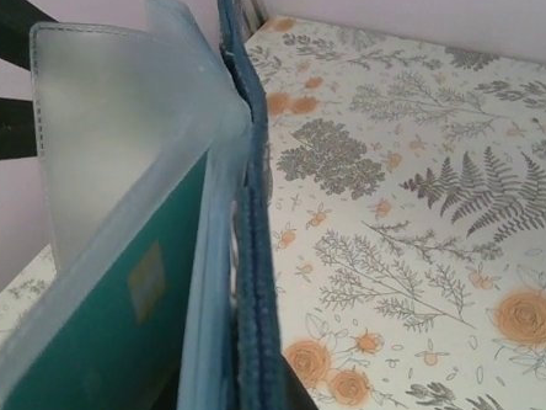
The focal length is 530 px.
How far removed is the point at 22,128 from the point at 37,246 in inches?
22.42

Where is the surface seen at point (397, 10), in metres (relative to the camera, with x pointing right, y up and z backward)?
(0.144, 0.227, -0.623)

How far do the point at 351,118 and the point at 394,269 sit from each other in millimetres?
195

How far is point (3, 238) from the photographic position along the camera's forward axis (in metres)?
0.610

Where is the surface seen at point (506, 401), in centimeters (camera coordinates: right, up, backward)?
(16.0, -13.6, -38.0)

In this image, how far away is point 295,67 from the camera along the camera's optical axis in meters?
0.675

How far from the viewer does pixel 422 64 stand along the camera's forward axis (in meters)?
0.606

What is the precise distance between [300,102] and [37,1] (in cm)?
31.4

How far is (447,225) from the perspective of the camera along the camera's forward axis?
0.475 m

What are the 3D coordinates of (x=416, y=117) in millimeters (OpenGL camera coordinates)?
(148, 91, -561)

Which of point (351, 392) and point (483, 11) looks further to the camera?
point (483, 11)

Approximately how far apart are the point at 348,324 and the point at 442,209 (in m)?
0.136

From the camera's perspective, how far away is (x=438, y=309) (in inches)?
17.03

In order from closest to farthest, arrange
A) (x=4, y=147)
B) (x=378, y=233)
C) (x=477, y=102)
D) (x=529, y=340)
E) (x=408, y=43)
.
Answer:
(x=4, y=147) < (x=529, y=340) < (x=378, y=233) < (x=477, y=102) < (x=408, y=43)

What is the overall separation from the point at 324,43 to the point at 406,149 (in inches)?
8.64

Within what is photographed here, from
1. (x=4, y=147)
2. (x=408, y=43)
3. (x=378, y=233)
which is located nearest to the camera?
(x=4, y=147)

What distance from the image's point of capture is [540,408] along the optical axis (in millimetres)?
372

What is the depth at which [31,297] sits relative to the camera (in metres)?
0.569

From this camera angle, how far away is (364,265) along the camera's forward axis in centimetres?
47.6

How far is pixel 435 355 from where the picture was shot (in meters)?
0.413

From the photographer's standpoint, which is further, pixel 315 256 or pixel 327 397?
pixel 315 256

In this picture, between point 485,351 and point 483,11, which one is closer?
point 485,351

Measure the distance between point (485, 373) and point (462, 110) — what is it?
0.269m
